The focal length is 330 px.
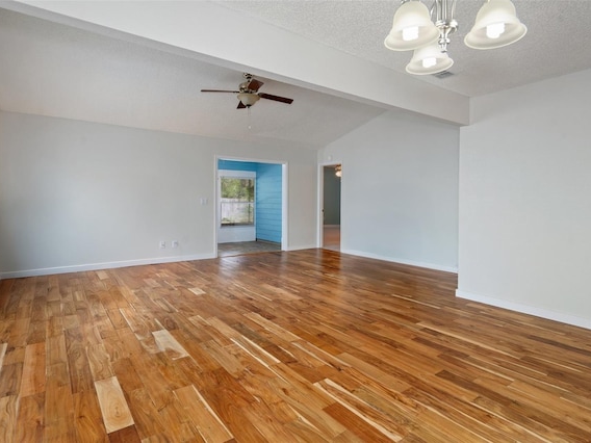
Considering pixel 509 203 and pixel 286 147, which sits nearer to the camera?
pixel 509 203

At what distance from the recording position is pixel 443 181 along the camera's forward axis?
5630 millimetres

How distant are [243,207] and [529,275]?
7.74m

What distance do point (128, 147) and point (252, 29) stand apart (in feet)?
14.2

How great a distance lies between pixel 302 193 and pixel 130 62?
185 inches

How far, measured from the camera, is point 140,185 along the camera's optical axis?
6.08 metres

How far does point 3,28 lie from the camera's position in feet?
11.2

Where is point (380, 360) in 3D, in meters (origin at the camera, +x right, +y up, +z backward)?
(0.65, -1.06, -2.48)

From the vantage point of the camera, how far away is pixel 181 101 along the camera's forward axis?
525cm

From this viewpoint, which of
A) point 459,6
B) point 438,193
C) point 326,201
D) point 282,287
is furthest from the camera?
point 326,201

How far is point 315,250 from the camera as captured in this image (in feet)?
26.5

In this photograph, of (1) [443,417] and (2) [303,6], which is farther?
(2) [303,6]

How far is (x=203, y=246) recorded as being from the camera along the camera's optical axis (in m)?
6.83

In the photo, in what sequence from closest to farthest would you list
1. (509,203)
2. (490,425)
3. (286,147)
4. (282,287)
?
1. (490,425)
2. (509,203)
3. (282,287)
4. (286,147)

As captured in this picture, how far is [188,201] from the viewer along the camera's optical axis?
661 cm

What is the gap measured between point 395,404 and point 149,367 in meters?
1.71

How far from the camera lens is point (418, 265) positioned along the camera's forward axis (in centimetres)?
604

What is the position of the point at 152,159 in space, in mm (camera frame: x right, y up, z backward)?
(-2618, 1138, -6172)

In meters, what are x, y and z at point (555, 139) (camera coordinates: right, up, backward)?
(2.70, 0.85, -3.31)

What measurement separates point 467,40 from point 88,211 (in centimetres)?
593

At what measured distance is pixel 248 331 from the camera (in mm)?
3066

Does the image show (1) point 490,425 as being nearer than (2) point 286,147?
Yes

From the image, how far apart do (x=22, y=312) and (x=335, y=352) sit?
10.9 feet
